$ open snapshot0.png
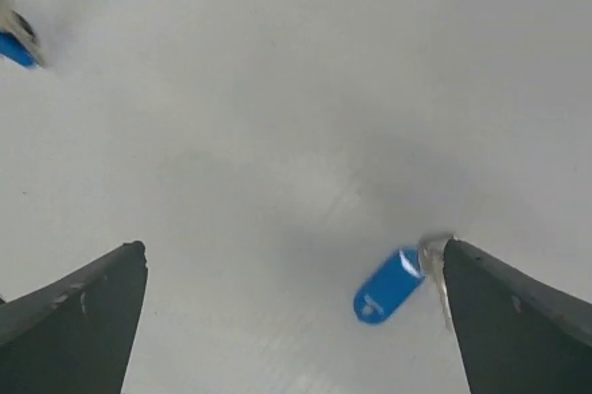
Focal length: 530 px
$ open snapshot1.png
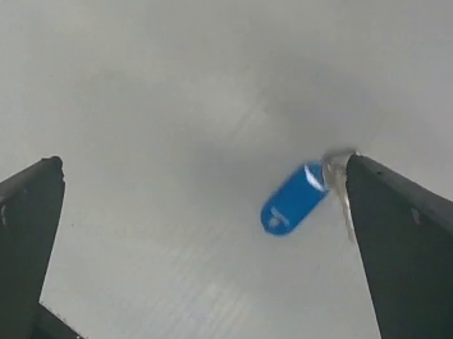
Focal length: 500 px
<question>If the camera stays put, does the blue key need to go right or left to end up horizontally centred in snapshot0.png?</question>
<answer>left</answer>
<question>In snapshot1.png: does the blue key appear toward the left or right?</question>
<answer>right</answer>
